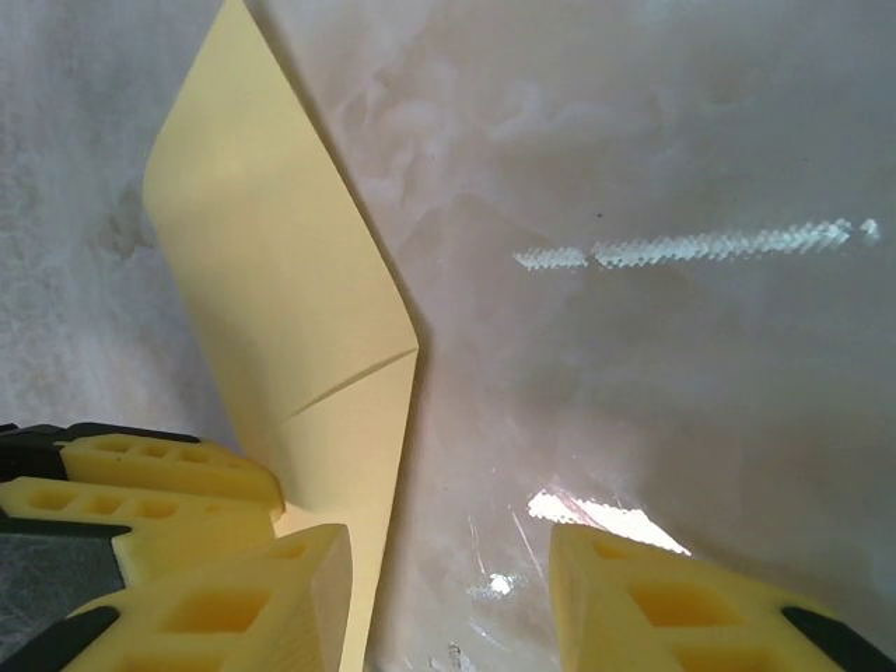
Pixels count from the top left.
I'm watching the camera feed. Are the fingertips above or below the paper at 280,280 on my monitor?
below
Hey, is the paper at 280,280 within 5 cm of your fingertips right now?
nope
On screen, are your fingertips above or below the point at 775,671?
above
